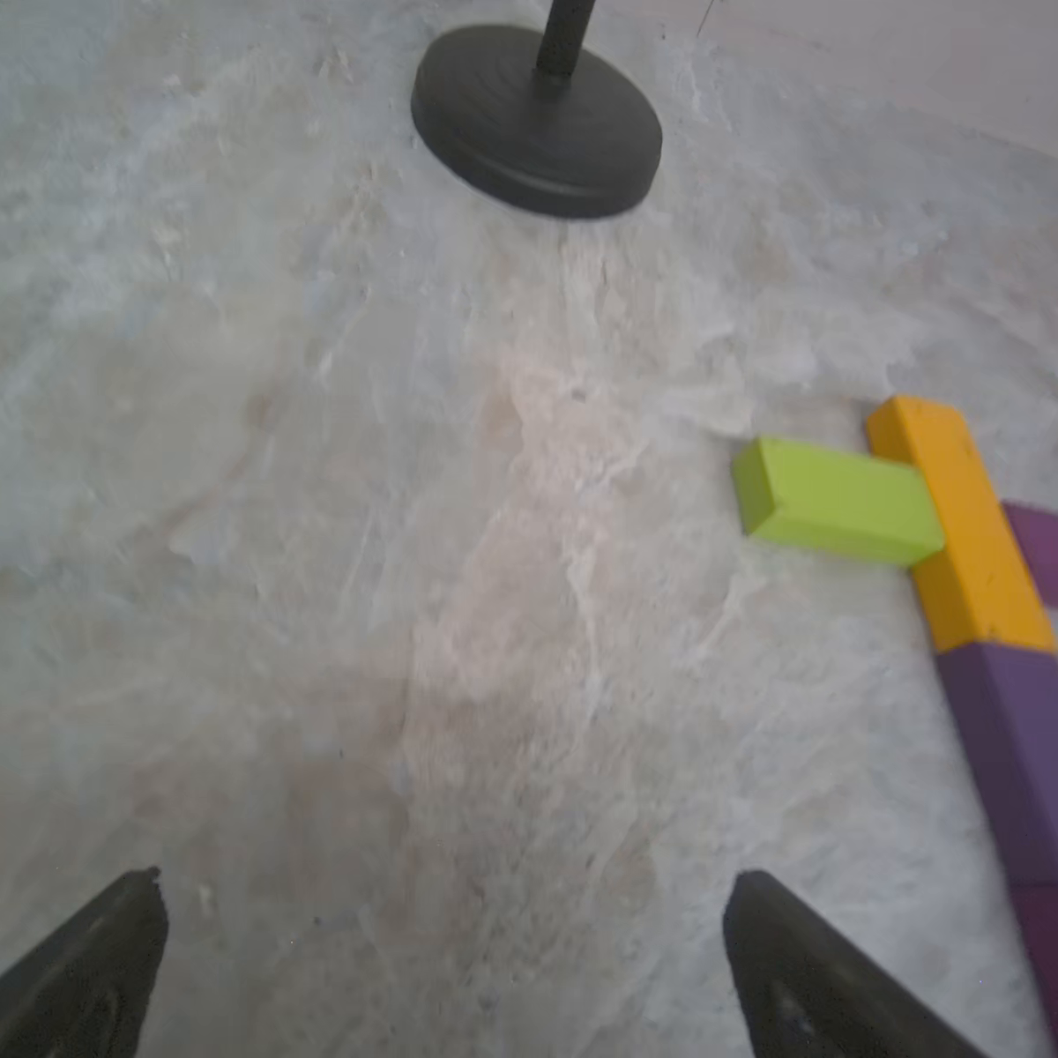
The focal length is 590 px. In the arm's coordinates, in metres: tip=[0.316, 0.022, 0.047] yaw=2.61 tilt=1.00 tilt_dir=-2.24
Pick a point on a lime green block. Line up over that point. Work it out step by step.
Lime green block: at (816, 497)
Where the gripper would land: (413, 896)
Gap right in the image ~ 0.124 m
Gap up in the image ~ 0.103 m
Image right, in the arm's axes = (cos(yaw), sin(yaw)) = (cos(2.61), sin(2.61)) = (-0.862, 0.507)
Image up, in the arm's axes = (-sin(yaw), cos(yaw)) = (-0.507, -0.862)
Move = gap right * image right + gap up * image up = 0.124 * (-0.862, 0.507) + 0.103 * (-0.507, -0.862) = (-0.159, -0.026) m
New position = tip + move = (0.316, 0.022) + (-0.159, -0.026) = (0.157, -0.004) m
Distance to move = sqrt((-0.159)**2 + (-0.026)**2) = 0.161 m
Lined up to begin with (within 0.02 m)? 0.161 >= 0.02, so no
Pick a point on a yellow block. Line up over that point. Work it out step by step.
Yellow block: at (975, 585)
Where the gripper would land: (413, 896)
Gap right in the image ~ 0.171 m
Gap up in the image ~ 0.078 m
Image right, in the arm's axes = (cos(yaw), sin(yaw)) = (cos(2.61), sin(2.61)) = (-0.862, 0.507)
Image up, in the arm's axes = (-sin(yaw), cos(yaw)) = (-0.507, -0.862)
Move = gap right * image right + gap up * image up = 0.171 * (-0.862, 0.507) + 0.078 * (-0.507, -0.862) = (-0.187, 0.019) m
New position = tip + move = (0.316, 0.022) + (-0.187, 0.019) = (0.129, 0.041) m
Distance to move = sqrt((-0.187)**2 + 0.019**2) = 0.188 m
Lined up to begin with (within 0.02 m)? 0.188 >= 0.02, so no
